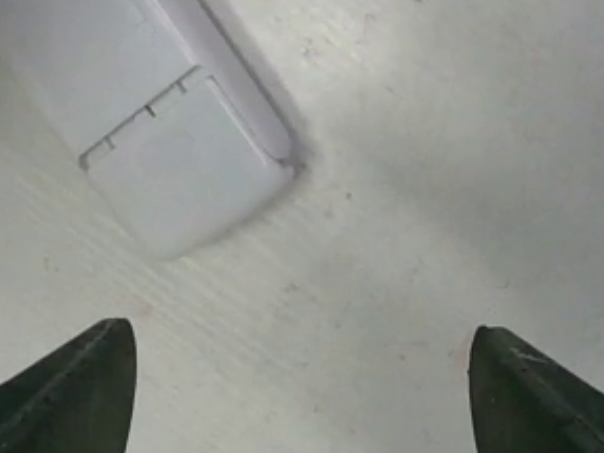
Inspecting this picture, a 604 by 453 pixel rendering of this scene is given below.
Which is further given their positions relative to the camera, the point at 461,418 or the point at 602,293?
the point at 461,418

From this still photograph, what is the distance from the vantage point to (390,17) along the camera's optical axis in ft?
0.670

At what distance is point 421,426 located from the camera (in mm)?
244

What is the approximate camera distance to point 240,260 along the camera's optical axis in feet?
0.796

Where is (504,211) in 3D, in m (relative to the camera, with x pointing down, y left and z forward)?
(-0.004, -0.052, 0.213)

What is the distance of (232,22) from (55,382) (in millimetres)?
132

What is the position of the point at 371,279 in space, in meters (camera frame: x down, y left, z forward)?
(0.015, -0.019, 0.232)

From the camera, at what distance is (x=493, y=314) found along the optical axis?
224 mm

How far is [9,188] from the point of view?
0.851ft

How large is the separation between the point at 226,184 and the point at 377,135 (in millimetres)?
41

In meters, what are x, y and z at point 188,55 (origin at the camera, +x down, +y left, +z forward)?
(-0.042, 0.028, 0.206)

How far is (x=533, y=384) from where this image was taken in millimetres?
109

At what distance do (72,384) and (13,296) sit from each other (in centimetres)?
17.6

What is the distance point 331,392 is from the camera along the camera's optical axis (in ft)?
0.819

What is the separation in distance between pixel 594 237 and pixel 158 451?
16.0 cm

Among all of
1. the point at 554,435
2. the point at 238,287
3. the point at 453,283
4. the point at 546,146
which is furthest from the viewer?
the point at 238,287

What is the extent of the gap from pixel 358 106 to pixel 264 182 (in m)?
0.031

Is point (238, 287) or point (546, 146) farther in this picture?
point (238, 287)

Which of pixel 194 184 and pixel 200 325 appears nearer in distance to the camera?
pixel 194 184

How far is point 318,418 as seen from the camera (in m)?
0.254

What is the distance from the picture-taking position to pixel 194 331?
0.257 m

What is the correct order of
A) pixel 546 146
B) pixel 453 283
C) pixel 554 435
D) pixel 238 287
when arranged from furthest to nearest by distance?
pixel 238 287 > pixel 453 283 > pixel 546 146 > pixel 554 435
